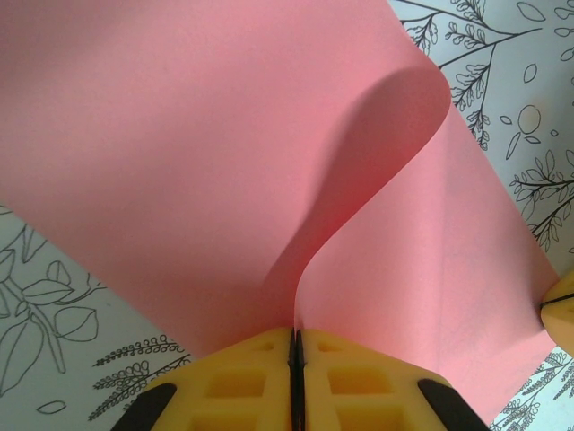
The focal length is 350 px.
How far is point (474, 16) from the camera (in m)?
0.098
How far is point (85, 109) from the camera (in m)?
0.073
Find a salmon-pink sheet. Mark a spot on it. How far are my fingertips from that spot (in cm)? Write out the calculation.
Where the fingertips would meet: pixel (296, 344), depth ~ 9.4 cm
Salmon-pink sheet: pixel (218, 153), depth ~ 8.3 cm
Forward = object depth - fingertip depth = 8.3 - 9.4 = -1.1 cm
Right of the fingertips ~ -1.9 cm
Down from the fingertips ~ -4.9 cm
Total distance = sqrt(forward**2 + right**2 + down**2) = sqrt((-1.1)**2 + (-1.9)**2 + (-4.9)**2) = 5.4 cm
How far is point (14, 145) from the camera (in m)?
0.071
